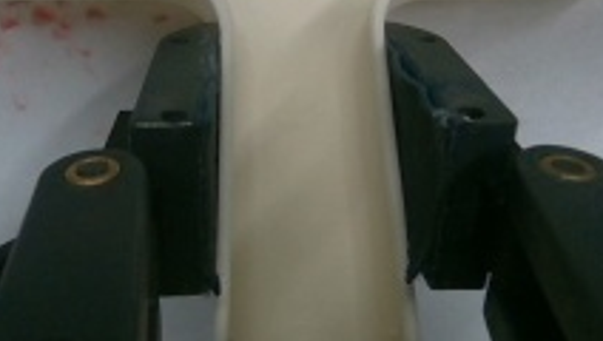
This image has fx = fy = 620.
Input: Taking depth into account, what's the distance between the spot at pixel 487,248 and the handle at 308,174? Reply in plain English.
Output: Taking depth into account, the spot at pixel 487,248 and the handle at 308,174 are 1.3 in apart.
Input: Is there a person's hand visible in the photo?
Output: No, no hand is visible.
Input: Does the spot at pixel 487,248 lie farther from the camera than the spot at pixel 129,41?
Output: no
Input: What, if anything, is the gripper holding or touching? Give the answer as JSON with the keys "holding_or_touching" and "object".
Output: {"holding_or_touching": true, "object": "a long cream-coloured piece with raised edges, between the two dark jaws"}
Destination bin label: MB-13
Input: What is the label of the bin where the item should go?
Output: MB-13
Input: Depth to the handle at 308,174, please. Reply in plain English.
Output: The distance between the lens and the handle at 308,174 is 3.9 in.
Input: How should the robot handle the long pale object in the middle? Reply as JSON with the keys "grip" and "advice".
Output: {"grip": "from both sides", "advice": "Squeeze only as firmly as needed and move it slowly so it does not slip or twist."}
